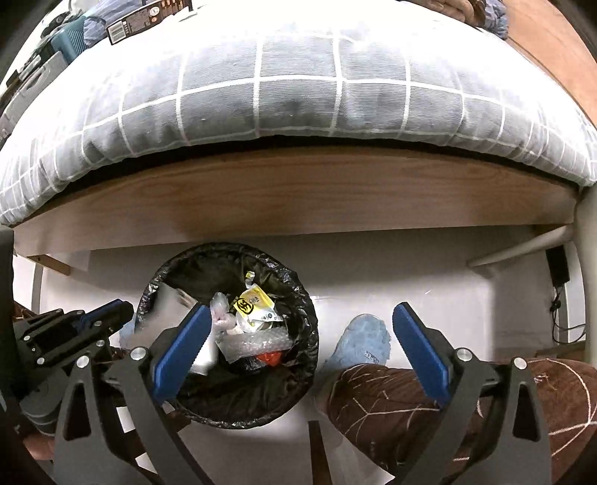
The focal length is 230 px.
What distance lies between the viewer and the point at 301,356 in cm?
28.4

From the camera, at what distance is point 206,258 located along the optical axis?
33.6 centimetres

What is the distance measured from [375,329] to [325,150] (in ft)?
1.418

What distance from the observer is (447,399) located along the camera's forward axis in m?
0.050

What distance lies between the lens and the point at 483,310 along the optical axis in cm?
52.6

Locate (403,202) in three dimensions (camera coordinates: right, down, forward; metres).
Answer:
(0.121, -0.050, 0.258)

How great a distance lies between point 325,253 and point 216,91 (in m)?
0.493

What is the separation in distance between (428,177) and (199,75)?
8.86 inches

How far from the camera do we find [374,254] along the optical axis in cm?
57.5

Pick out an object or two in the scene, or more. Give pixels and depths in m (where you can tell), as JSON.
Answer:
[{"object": "black liner", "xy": [294, 335], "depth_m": 0.328}, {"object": "yellow packet", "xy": [256, 304], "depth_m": 0.430}, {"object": "grey checked mattress cover", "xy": [298, 86], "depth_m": 0.111}, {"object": "metal bed leg", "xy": [582, 261]}]

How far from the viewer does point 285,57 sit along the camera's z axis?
0.103 metres

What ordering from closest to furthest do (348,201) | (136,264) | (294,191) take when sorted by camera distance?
(294,191) → (348,201) → (136,264)

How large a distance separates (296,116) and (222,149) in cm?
8.4

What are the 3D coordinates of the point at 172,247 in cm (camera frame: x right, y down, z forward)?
(-38.3, 1.4, 59.0)

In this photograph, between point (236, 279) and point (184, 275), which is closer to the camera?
point (184, 275)

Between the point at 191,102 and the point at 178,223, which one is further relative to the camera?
the point at 178,223

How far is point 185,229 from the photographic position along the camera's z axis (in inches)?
11.31

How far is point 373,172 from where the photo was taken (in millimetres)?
204
